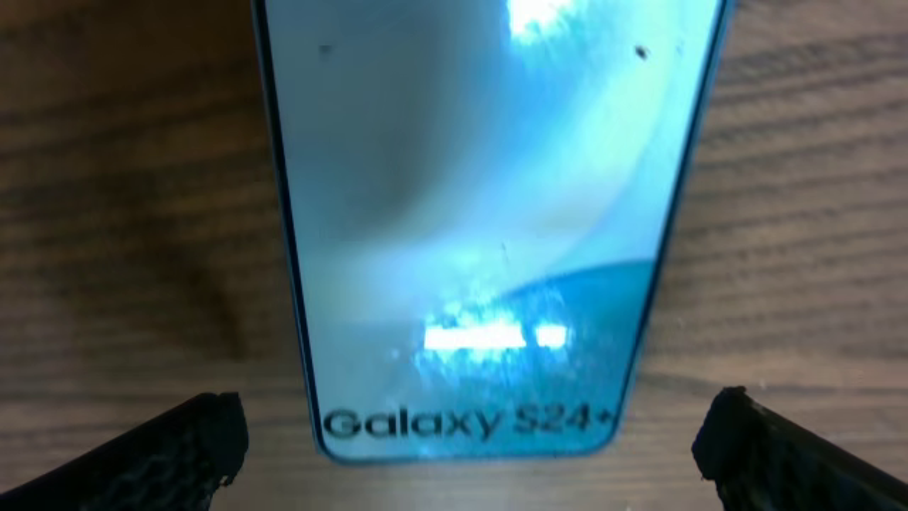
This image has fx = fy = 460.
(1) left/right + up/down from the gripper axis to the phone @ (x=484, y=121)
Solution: It's 0.6 cm right and 5.9 cm up.
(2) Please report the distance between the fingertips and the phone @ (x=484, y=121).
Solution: Looks like 5.9 cm.
